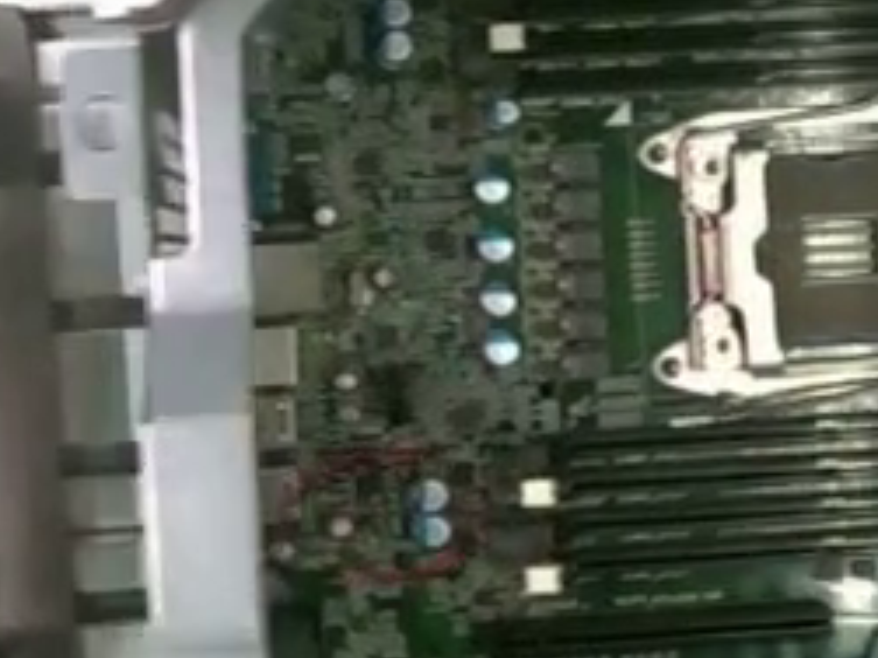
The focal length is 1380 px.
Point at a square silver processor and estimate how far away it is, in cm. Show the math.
Pixel: (837, 218)
Edge pixels: (830, 107), (848, 390)
Apparent span = sqrt((848 - 830)^2 + (390 - 107)^2) = 284 px
Physical span ≈ 7.4 cm
Distance from the camera = focal length * physical span / apparent span = 1380 * 7.4 / 284 = 36.0 cm
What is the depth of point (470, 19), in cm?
35.5
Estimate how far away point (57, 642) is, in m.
0.368
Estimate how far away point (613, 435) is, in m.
0.355
